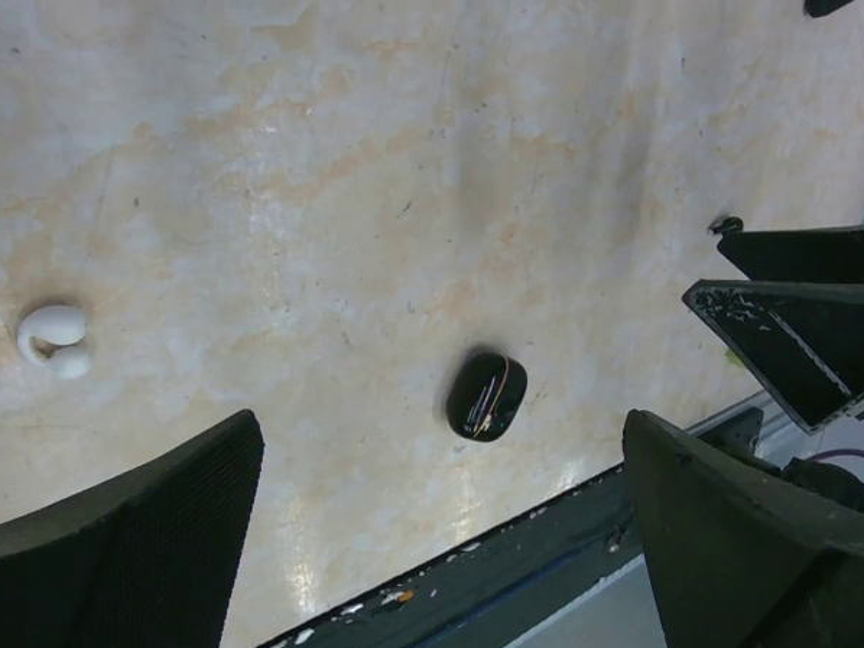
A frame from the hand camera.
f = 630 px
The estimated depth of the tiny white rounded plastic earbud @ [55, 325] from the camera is 21.7 centimeters.
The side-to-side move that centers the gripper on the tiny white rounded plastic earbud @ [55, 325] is 13.6 centimeters left.
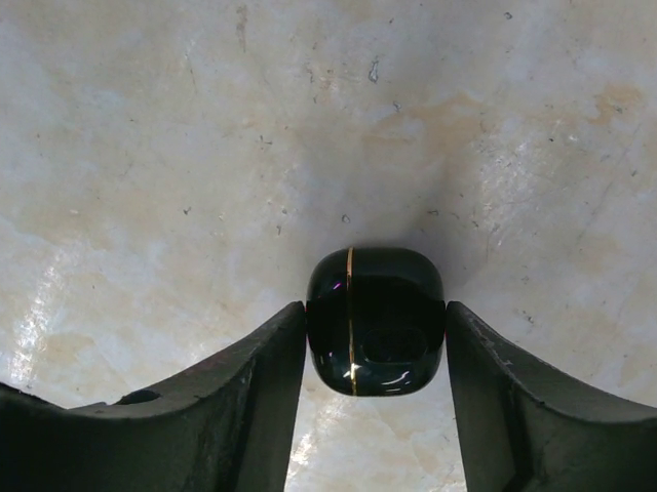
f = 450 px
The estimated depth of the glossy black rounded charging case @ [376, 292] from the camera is 13.4 centimeters.
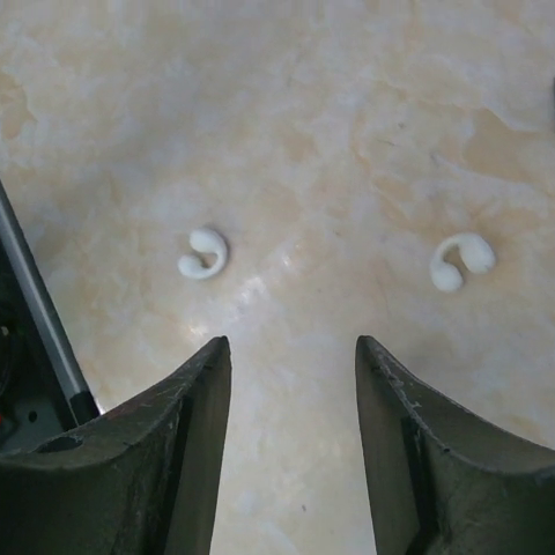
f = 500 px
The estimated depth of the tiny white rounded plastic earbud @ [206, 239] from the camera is 25.7 centimeters.
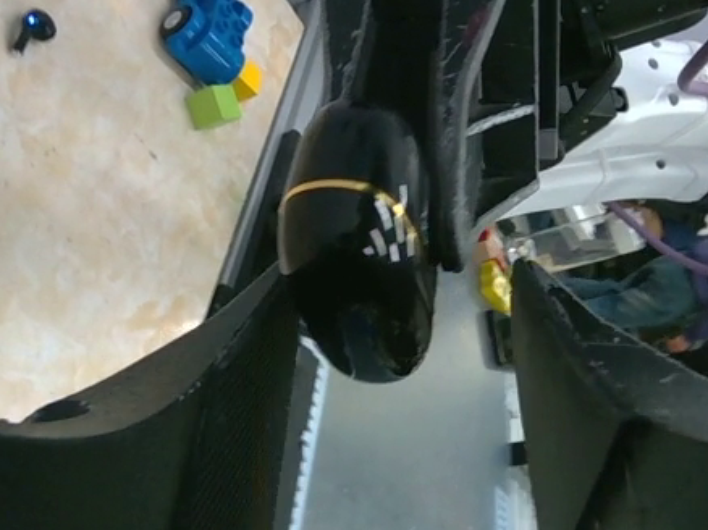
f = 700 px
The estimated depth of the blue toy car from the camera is 49.1 centimeters.
